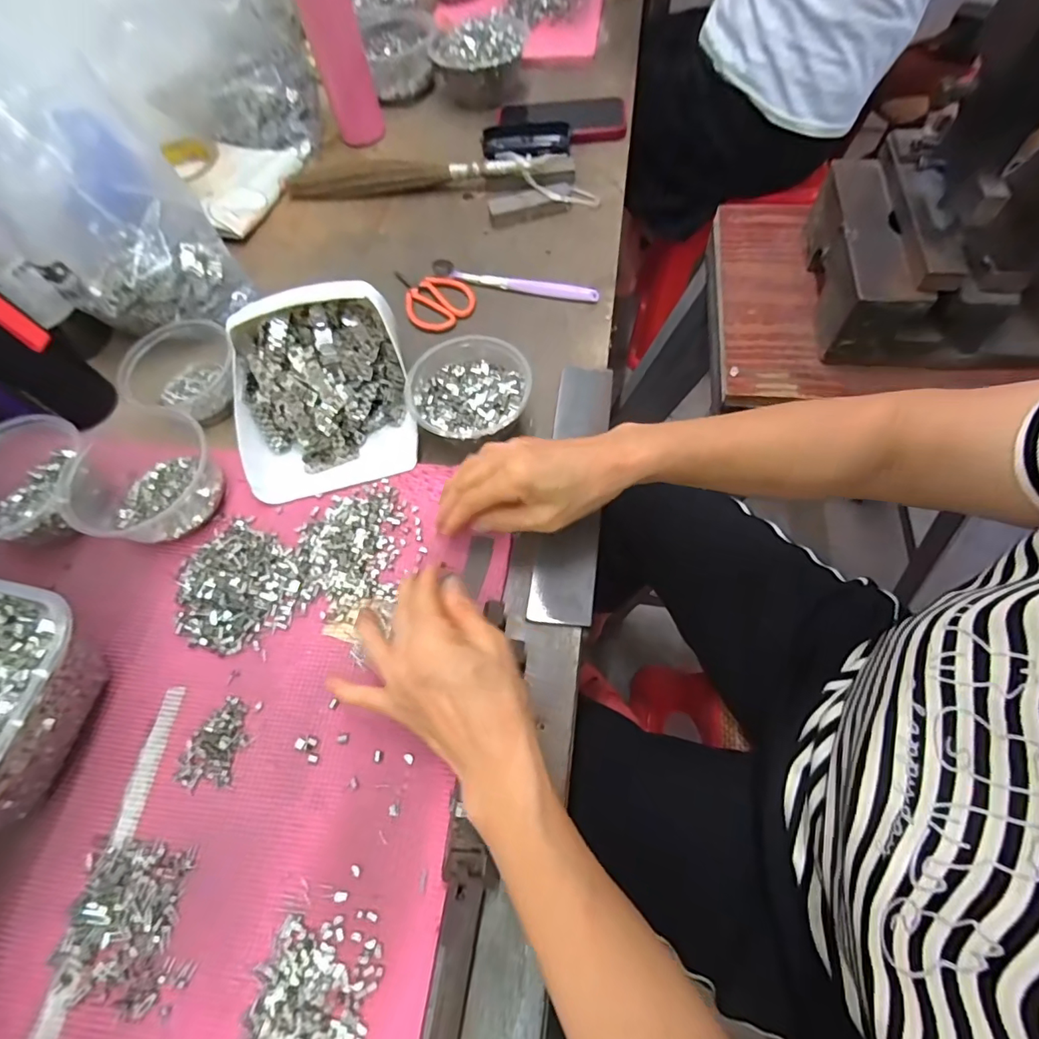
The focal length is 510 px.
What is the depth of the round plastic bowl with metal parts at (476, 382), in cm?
44.5
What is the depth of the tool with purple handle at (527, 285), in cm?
53.9
